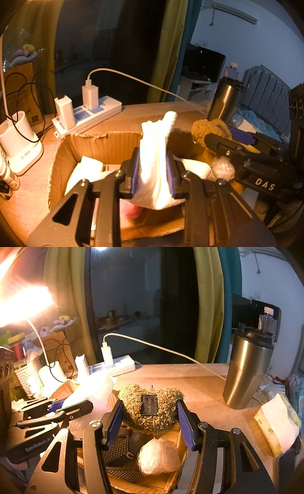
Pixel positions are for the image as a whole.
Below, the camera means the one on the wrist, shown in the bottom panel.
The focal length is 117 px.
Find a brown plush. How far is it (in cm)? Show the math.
Pixel: (150, 408)
Edge pixels: (124, 408), (177, 412)
Size in pixels = √((177 − 124)² + (412 − 408)²) = 53 px
Physical size ≈ 5.2 cm
Distance = focal length × physical size / size in pixels = 117 × 5.2 / 53 = 11.5 cm
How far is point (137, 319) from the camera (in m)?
0.669
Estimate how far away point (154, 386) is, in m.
0.303
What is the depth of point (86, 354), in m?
0.459
